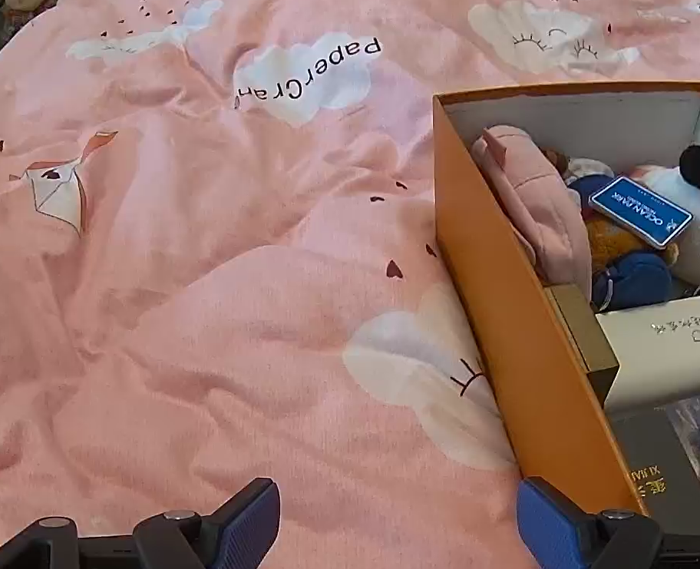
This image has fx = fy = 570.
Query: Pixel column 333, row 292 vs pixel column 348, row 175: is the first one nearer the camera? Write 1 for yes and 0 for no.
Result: 1
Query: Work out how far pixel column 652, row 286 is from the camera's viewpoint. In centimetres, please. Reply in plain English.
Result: About 29.6cm from the camera.
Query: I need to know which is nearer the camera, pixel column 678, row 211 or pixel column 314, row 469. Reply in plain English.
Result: Pixel column 314, row 469 is in front.
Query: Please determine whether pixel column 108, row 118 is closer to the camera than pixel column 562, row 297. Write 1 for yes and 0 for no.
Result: 0
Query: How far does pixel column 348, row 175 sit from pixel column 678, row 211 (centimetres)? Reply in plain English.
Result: Straight line: 24.0cm.
